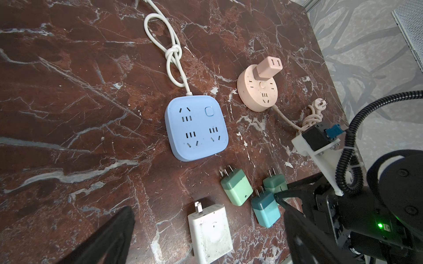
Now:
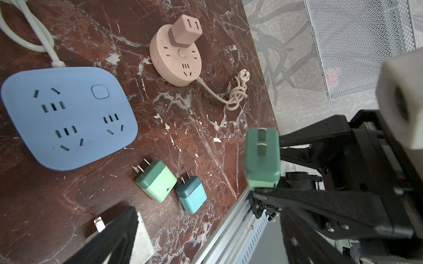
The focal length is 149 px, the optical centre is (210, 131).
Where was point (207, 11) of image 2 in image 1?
[282, 51]
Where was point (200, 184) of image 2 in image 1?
[274, 201]
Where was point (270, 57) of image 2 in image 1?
[352, 86]
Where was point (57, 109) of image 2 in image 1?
[188, 120]
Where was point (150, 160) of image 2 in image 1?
[233, 167]
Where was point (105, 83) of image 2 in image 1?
[212, 106]
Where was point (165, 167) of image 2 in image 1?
[244, 176]
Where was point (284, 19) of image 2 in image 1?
[370, 47]
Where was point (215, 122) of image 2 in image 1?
[287, 147]
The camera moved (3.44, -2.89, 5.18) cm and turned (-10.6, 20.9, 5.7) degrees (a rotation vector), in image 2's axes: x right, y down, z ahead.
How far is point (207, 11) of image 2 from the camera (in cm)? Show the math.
In image 1: (282, 51)
Lens distortion: small, but non-square pixels can throw off triangulation
Depth by eye ≈ 41.3 cm
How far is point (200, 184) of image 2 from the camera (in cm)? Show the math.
In image 1: (274, 201)
Lens distortion: small, but non-square pixels can throw off triangulation
Depth by eye ≈ 26.8 cm
